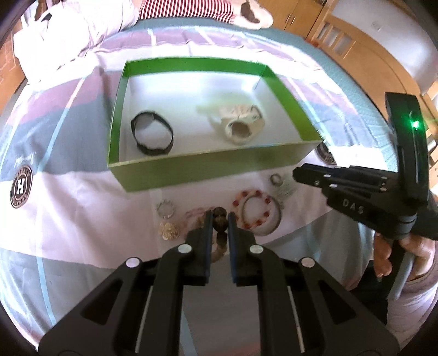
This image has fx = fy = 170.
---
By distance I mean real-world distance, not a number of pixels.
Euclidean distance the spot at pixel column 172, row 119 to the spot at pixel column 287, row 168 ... 207 mm
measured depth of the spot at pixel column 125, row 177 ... 157 mm
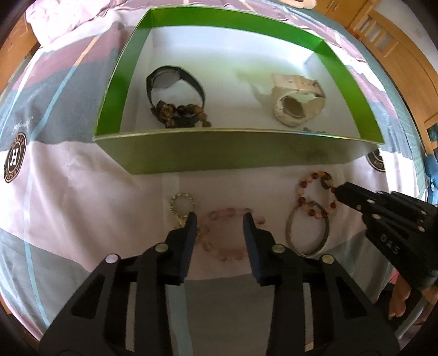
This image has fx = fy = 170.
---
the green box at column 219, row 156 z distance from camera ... 122 mm
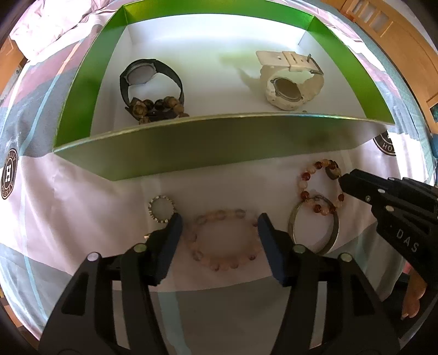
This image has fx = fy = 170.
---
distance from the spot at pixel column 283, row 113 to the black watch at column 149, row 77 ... 143 mm
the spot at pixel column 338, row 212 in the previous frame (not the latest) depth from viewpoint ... 168 mm
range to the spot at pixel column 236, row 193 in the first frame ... 227 mm
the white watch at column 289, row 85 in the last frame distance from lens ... 149 mm
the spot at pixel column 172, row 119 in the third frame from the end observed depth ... 256 mm
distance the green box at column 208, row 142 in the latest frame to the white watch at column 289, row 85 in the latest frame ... 128 mm
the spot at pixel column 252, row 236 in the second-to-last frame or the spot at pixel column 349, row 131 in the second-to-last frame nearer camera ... the spot at pixel column 252, row 236 in the second-to-last frame
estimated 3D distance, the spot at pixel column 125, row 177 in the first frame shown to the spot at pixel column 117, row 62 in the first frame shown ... 371 mm
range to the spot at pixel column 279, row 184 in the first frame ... 249 mm
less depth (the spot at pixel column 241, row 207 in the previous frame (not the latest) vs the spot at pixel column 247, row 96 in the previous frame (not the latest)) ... the spot at pixel column 241, row 207 in the previous frame (not the latest)
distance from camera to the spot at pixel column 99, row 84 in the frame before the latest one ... 157 mm
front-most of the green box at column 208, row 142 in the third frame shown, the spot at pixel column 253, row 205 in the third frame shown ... the green box at column 208, row 142 in the third frame shown
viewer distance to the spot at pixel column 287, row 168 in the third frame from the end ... 268 mm
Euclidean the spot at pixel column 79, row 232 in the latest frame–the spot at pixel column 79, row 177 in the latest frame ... 51 mm
